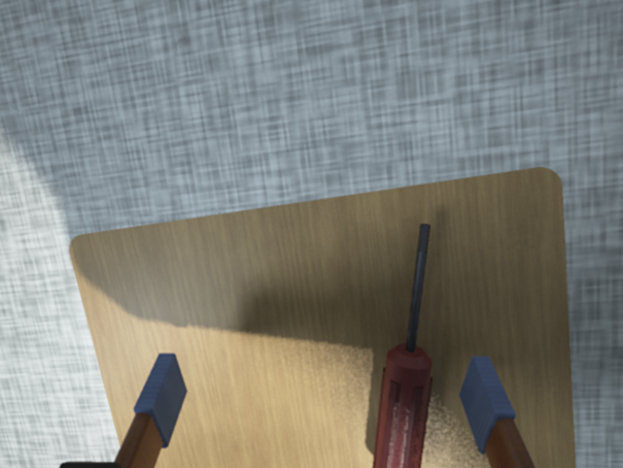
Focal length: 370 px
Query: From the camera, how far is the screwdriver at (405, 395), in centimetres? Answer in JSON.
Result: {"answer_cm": 13.5}
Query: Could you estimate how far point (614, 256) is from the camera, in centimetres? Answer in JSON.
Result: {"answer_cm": 13.4}
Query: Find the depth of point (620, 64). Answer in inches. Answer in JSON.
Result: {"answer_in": 4.9}
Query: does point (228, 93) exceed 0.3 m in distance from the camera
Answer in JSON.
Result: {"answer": false}
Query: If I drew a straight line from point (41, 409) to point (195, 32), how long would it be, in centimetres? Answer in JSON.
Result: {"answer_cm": 19.2}
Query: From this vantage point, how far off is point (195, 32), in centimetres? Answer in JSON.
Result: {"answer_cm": 14.2}
